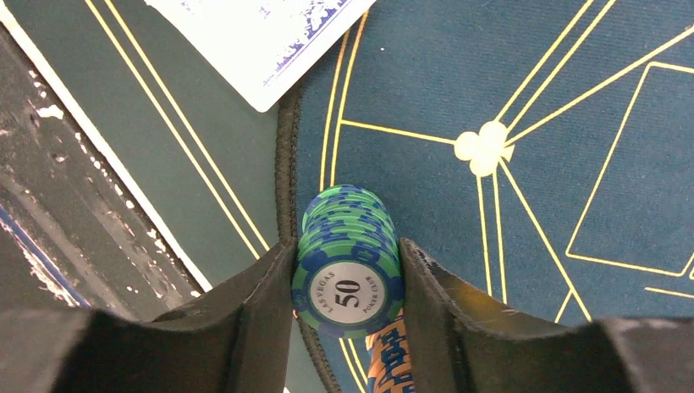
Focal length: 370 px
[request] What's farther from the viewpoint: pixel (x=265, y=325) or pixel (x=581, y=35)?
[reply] pixel (x=581, y=35)
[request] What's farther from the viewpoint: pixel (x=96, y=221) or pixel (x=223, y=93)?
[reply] pixel (x=96, y=221)
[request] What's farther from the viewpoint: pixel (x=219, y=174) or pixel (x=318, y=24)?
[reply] pixel (x=219, y=174)
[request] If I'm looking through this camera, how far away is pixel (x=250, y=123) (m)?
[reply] 0.164 meters
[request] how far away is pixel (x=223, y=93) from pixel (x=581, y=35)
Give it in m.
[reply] 0.148 meters
